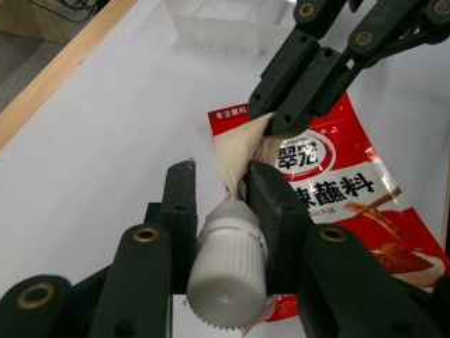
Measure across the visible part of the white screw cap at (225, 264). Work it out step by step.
True size ≈ 1.8 cm
Edge pixels: (194, 264), (263, 264)
Size in pixels = 263 − 194 = 69 px
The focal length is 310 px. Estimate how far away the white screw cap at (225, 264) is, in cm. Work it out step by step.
Depth = focal length × true size ÷ size in pixels = 310 × 1.8 ÷ 69 = 8.1 cm
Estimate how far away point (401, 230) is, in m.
0.25
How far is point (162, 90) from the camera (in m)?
0.42
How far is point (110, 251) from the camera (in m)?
0.31
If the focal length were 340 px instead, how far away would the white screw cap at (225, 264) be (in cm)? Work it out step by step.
Depth = focal length × true size ÷ size in pixels = 340 × 1.8 ÷ 69 = 8.9 cm
